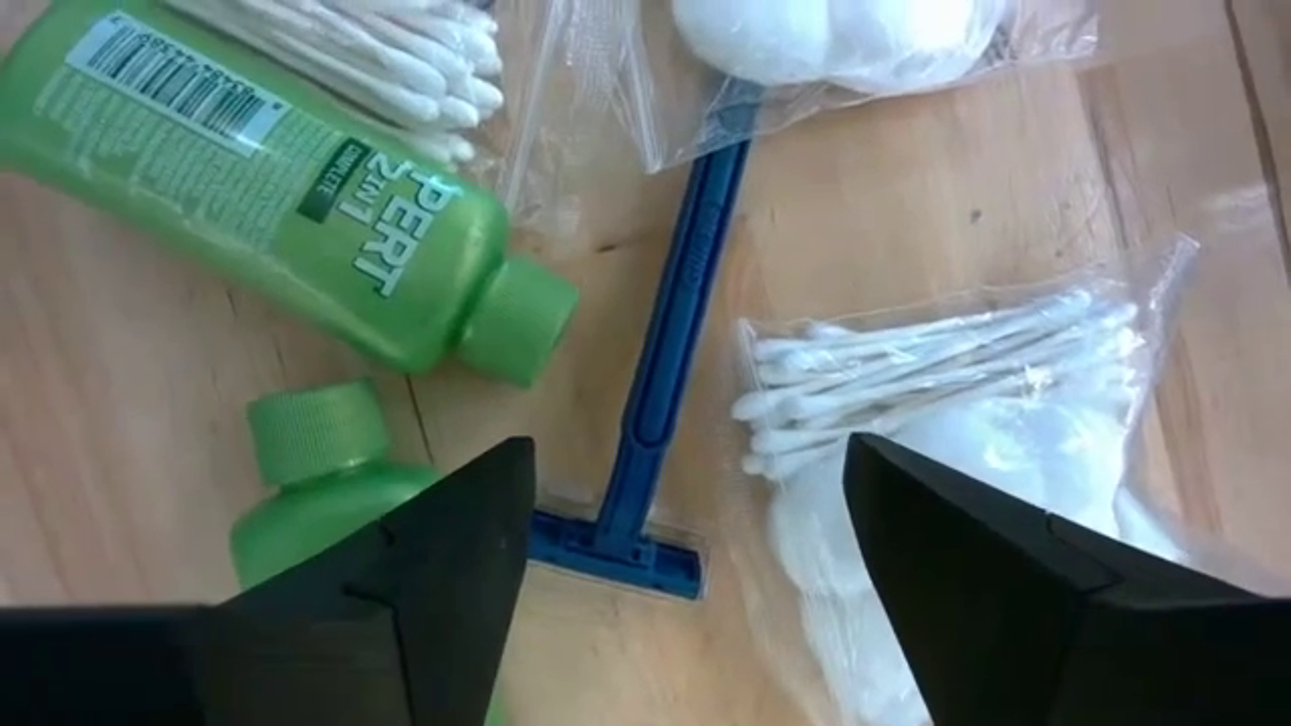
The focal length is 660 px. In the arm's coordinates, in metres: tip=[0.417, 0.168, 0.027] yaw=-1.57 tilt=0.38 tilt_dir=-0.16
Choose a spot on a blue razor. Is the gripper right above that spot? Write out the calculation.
Blue razor: at (656, 404)
Where the gripper would land: (682, 452)
Error right in the picture ~ -0.007 m
Error up in the picture ~ 0.011 m
Picture right, in the arm's axes = (cos(yaw), sin(yaw)) = (cos(-1.57), sin(-1.57)) = (0.001, -1.000)
Picture up, in the arm's axes = (-sin(yaw), cos(yaw)) = (1.000, 0.001)
Move = error right * picture right + error up * picture up = -0.007 * (0.001, -1.000) + 0.011 * (1.000, 0.001) = (0.011, 0.007) m
Goal = tip + move = (0.417, 0.168) + (0.011, 0.007) = (0.428, 0.175) m
Length of the move = sqrt(0.011**2 + 0.007**2) = 0.013 m
Lined up (within 0.02 m)? 0.013 < 0.02, so yes
